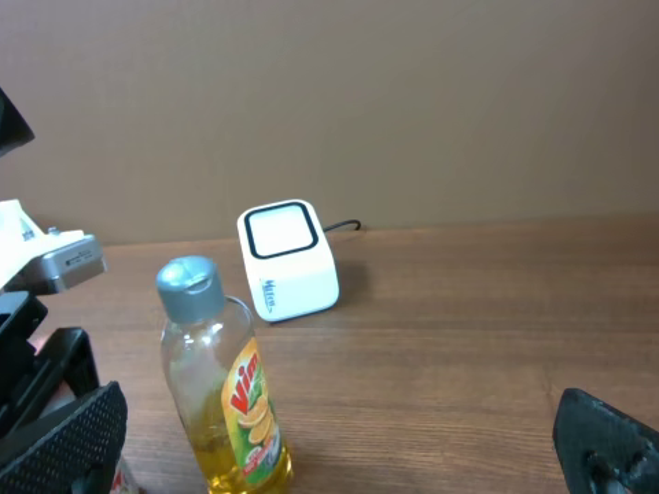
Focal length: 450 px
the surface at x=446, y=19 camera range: 503 mm
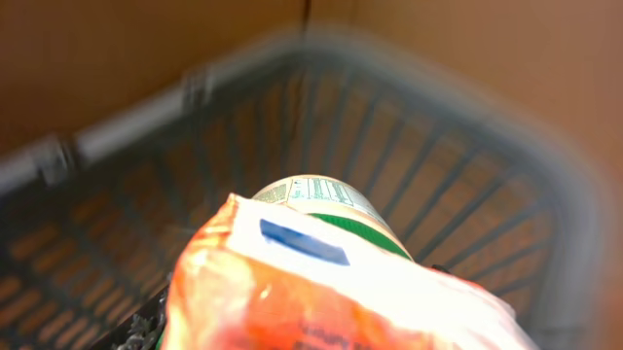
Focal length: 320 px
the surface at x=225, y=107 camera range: 274 mm
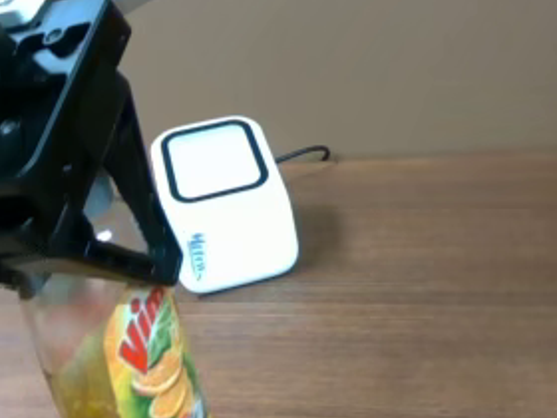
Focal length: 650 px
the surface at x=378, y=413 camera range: 344 mm
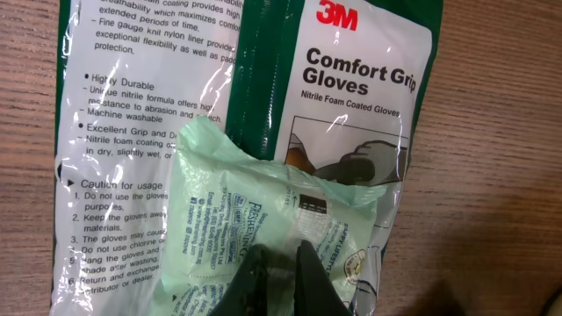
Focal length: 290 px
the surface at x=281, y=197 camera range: 89 mm
